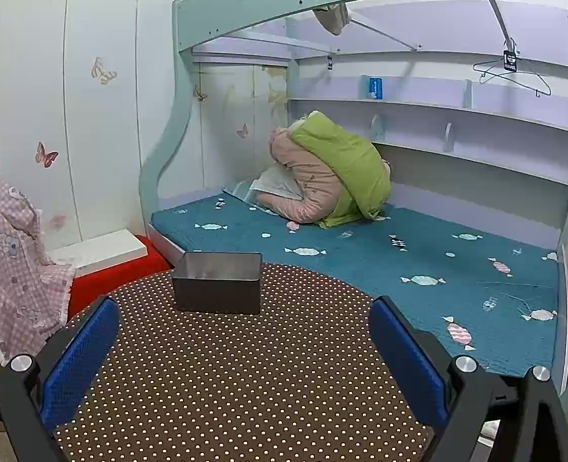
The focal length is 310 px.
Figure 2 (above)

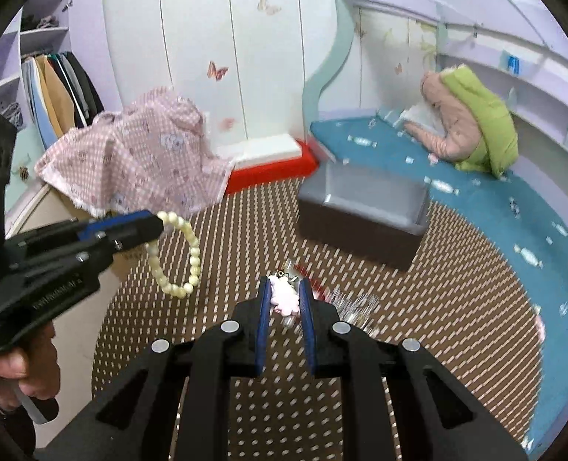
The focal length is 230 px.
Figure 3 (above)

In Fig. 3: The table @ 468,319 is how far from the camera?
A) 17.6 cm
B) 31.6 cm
A
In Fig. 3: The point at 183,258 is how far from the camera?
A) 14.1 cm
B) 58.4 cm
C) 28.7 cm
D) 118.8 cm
C
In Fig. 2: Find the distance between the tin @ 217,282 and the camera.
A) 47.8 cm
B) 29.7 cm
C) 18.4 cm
A
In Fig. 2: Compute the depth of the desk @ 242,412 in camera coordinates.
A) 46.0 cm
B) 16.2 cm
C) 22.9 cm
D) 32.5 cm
D
